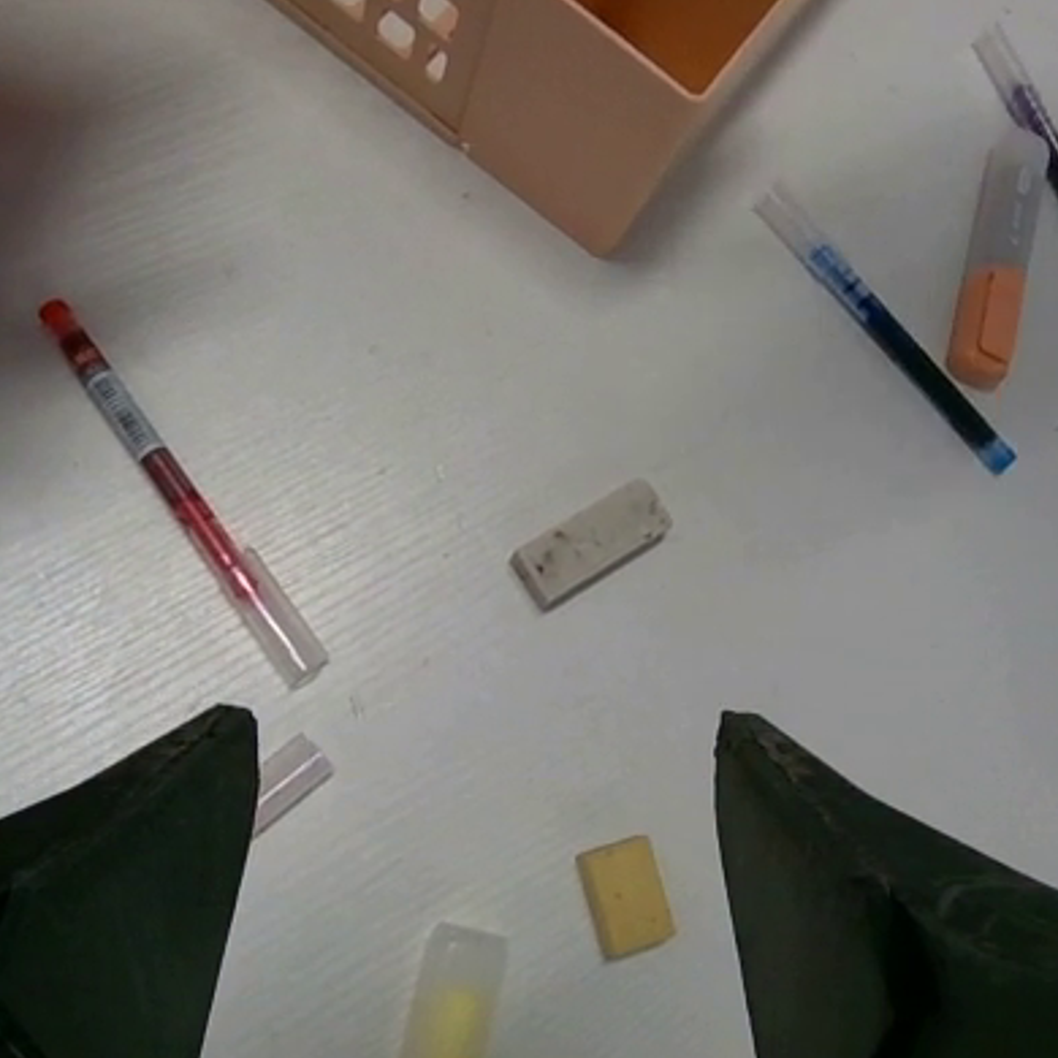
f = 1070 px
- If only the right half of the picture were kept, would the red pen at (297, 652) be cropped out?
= yes
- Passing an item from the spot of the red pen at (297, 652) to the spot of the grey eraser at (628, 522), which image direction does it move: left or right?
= right
